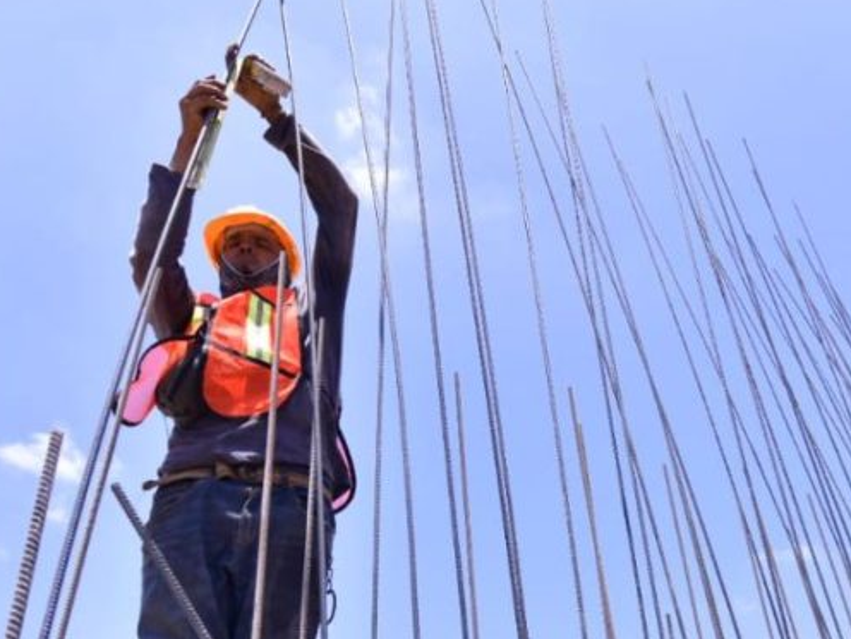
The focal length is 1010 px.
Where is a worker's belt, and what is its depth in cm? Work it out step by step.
Pixel: (235, 474)
Edge pixels: (144, 481), (328, 490)
Size in the image = sqrt((328 - 144)**2 + (490 - 481)**2) = 184 px
Real size ~ 43.8 cm
Distance from the camera = focal length * real size / size in the image = 1010 * 43.8 / 184 = 240.4 cm
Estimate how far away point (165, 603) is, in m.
2.158
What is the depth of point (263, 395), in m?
2.516
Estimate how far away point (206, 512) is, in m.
2.304
